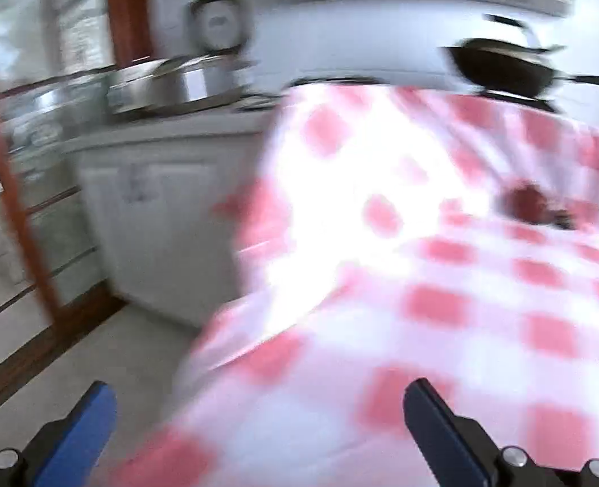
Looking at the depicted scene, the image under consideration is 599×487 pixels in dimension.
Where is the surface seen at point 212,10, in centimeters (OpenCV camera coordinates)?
(-28.2, -85.6, 103.9)

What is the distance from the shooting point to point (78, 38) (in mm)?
1112

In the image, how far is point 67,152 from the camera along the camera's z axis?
3.500 ft

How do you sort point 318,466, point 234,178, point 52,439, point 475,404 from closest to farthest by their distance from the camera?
point 52,439 < point 318,466 < point 475,404 < point 234,178

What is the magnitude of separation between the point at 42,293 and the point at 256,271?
1380mm

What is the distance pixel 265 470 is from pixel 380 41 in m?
1.180

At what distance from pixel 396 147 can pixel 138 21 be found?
1.539 m

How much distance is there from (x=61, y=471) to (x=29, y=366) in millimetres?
1524

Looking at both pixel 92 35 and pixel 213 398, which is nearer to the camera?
pixel 213 398

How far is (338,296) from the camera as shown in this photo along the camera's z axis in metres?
0.295

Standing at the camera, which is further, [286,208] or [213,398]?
[286,208]

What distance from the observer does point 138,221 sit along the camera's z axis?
1050 mm

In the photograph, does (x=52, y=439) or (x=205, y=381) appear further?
(x=205, y=381)

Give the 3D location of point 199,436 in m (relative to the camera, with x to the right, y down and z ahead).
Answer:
(-0.056, 0.109, 0.173)

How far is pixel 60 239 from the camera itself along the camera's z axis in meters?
1.229

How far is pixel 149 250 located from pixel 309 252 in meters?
0.962

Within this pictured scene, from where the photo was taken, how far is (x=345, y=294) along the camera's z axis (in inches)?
11.71

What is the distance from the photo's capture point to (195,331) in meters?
1.289

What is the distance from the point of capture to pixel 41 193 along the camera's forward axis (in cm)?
112.9

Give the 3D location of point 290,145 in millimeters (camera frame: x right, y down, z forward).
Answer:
(-6, -78, 272)

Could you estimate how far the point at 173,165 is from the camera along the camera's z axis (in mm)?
860

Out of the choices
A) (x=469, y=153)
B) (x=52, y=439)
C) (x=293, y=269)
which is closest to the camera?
(x=52, y=439)

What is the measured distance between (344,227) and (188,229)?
2.383 feet
